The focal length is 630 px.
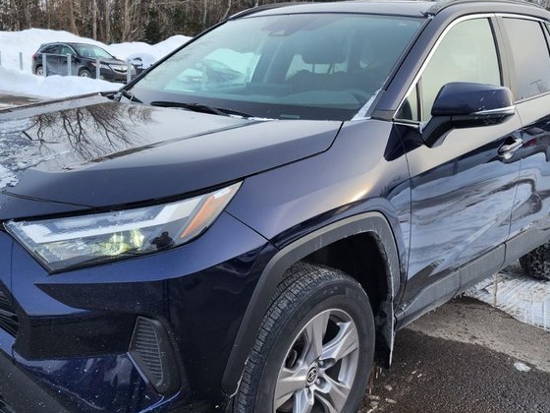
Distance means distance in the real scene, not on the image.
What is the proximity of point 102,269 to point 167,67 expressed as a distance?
2.06 meters

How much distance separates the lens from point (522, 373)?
3.27 m

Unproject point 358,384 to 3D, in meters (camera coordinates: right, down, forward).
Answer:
(0.32, 0.69, 2.47)

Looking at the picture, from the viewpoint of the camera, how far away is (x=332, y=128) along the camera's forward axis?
2326 mm

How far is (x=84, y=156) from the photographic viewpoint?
1996 millimetres

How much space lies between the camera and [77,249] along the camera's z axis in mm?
1713

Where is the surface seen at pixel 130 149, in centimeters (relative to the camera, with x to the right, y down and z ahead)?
(-48, -19, 206)

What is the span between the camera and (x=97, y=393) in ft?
5.61

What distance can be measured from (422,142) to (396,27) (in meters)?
0.71

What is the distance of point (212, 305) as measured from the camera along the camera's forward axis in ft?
5.84

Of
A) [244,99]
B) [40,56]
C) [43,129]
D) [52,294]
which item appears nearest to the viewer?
[52,294]

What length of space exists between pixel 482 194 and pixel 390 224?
0.83 m

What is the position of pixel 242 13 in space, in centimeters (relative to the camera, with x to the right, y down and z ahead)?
(-20, -118, 382)

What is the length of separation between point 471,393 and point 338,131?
1.54 m

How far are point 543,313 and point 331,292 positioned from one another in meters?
2.38

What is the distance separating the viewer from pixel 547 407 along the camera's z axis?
2.97m

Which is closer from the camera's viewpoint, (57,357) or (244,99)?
(57,357)

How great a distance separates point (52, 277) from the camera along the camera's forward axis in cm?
170

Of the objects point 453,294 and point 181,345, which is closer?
point 181,345

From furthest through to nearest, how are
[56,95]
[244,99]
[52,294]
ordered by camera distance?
[56,95] > [244,99] > [52,294]

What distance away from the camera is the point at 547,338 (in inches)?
144

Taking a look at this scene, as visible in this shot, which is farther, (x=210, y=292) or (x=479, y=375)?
(x=479, y=375)

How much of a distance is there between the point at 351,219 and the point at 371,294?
1.61ft
